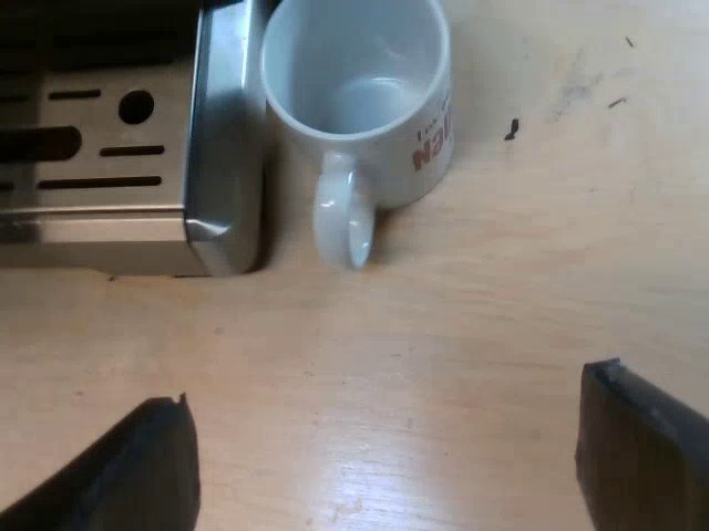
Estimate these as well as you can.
**Question:** How far into the scene is the tray @ (227, 144), counting from the camera?
a: 337 millimetres
b: 509 millimetres
**Answer:** a

**Question:** Please give distance of the mug @ (371, 111) from the table @ (465, 365).
a: 63 millimetres
b: 97 millimetres
c: 228 millimetres
d: 149 millimetres
**Answer:** d

**Question:** Which one is farther, camera-wise: the table @ (465, 365) or the point at (384, 128)?
a: the table @ (465, 365)
b: the point at (384, 128)
**Answer:** a

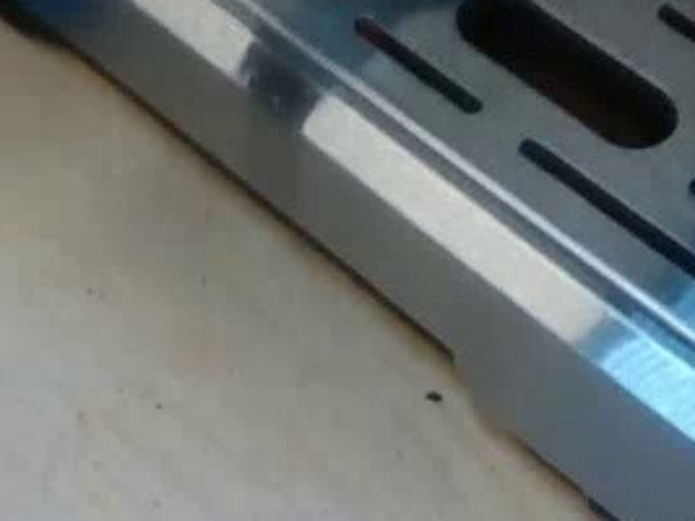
**Question:** How far into the scene is the point at (532, 162), counting from the camera?
a: 646 millimetres
b: 344 millimetres
**Answer:** b

**Question:** Please give distance of the point at (305, 141) from the point at (79, 9).
a: 31 millimetres
b: 21 millimetres
c: 48 millimetres
d: 74 millimetres
**Answer:** d

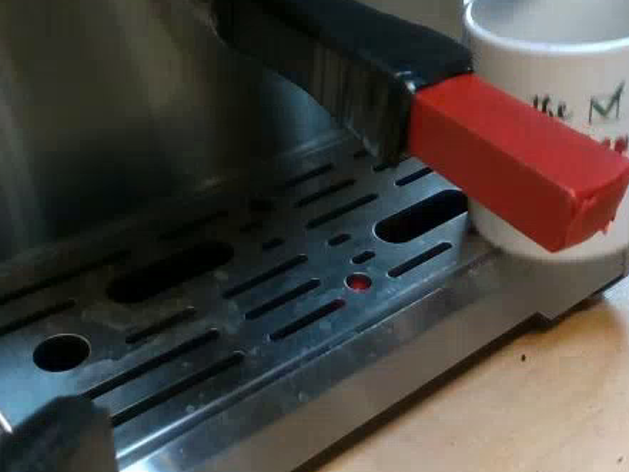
**Question:** How far into the scene is the point at (200, 335), counting from the camera?
a: 321 millimetres
b: 685 millimetres
**Answer:** a

**Question:** Please give distance of the table @ (541, 442) from the holder @ (325, 43).
a: 350 millimetres
b: 145 millimetres
c: 225 millimetres
**Answer:** c

